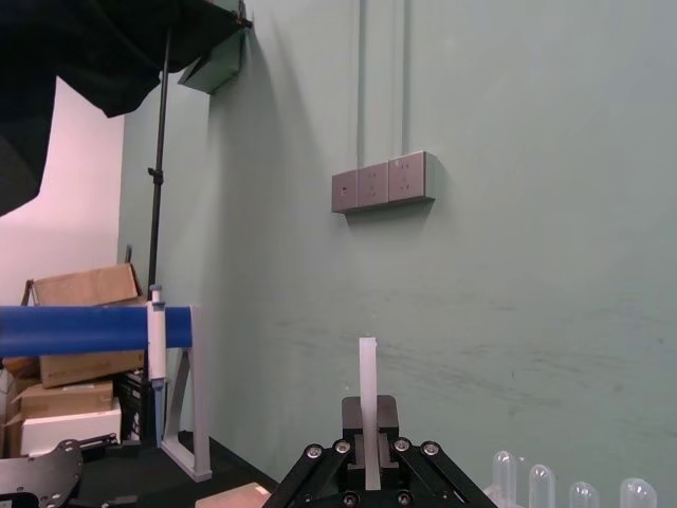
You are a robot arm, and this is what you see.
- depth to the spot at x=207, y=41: 1324 mm
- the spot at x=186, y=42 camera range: 1292 mm
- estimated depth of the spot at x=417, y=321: 820 mm
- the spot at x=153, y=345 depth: 646 mm
